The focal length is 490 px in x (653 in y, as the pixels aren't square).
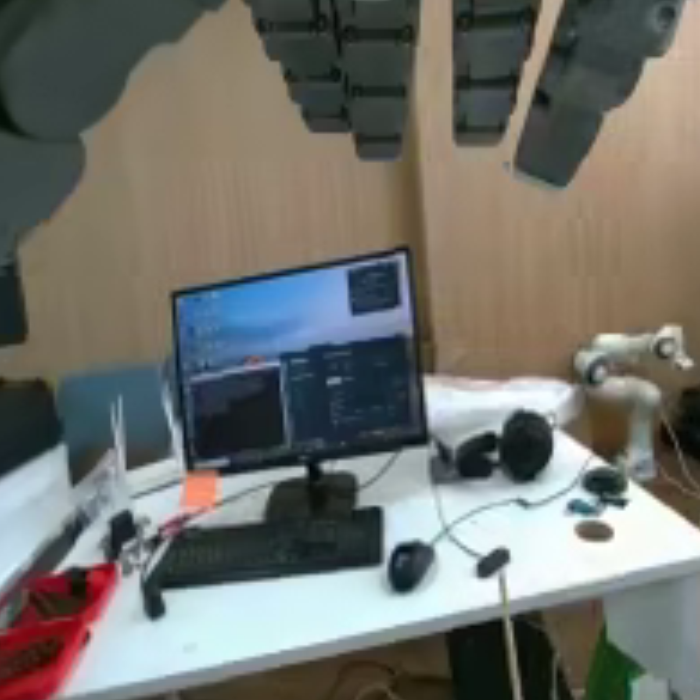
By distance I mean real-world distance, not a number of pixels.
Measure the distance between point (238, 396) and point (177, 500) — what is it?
12.32 inches

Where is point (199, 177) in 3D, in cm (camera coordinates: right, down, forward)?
(-83.5, -71.9, 268.5)

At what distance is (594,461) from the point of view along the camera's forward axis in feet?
3.48

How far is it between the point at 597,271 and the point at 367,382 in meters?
2.11

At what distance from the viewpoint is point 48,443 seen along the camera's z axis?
1.24 meters

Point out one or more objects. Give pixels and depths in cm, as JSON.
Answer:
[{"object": "black monitor", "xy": [303, 418], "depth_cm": 107.4}]

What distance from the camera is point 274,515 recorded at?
1.05m

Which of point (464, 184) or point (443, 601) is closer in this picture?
point (443, 601)

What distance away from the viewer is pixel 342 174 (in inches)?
107.18

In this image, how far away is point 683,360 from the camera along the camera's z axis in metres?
2.51

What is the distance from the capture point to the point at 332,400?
1068mm

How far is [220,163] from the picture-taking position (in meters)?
2.69

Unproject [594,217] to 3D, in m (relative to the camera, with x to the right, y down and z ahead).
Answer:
(1.316, -0.541, 2.646)

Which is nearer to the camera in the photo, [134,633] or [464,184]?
[134,633]

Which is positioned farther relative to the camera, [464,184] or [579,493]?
[464,184]

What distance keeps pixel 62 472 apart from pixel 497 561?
3.618 ft

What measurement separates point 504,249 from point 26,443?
2201mm

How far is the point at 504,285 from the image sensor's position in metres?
2.60
